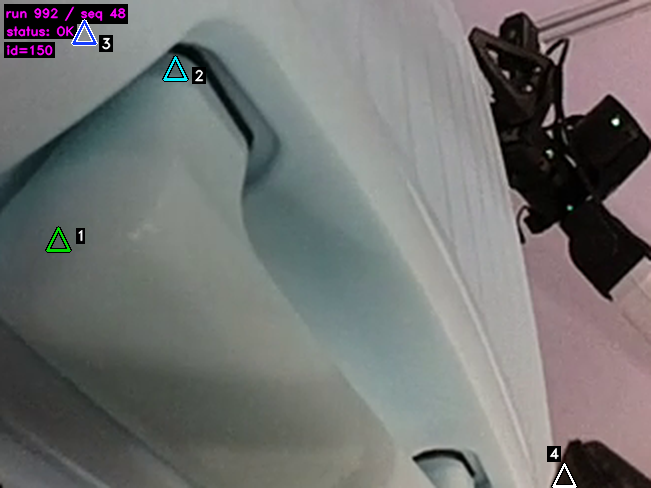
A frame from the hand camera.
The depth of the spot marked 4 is 10.0 cm.
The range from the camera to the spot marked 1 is 7.0 cm.
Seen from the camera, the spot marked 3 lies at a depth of 6.4 cm.
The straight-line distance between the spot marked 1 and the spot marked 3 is 2.3 cm.
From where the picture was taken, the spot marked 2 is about 8.2 cm away.
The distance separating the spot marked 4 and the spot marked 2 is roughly 8.4 cm.
